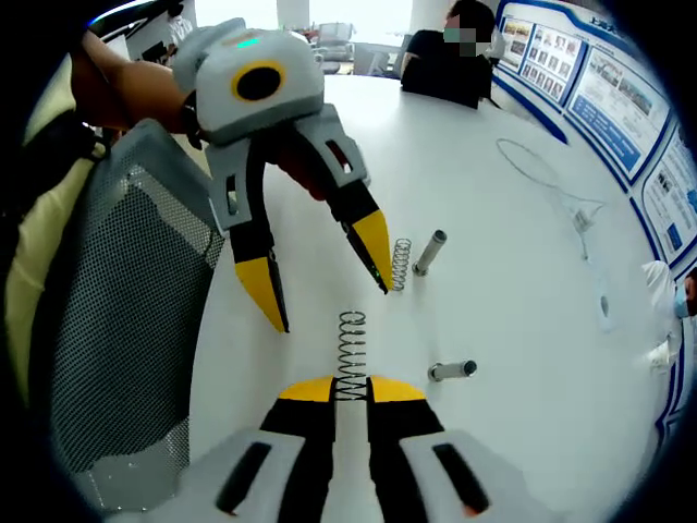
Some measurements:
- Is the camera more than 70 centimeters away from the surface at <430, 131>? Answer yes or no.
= No
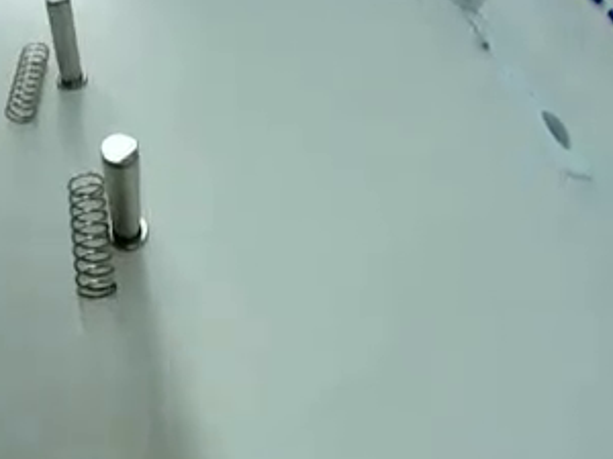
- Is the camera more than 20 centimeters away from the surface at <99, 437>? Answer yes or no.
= No
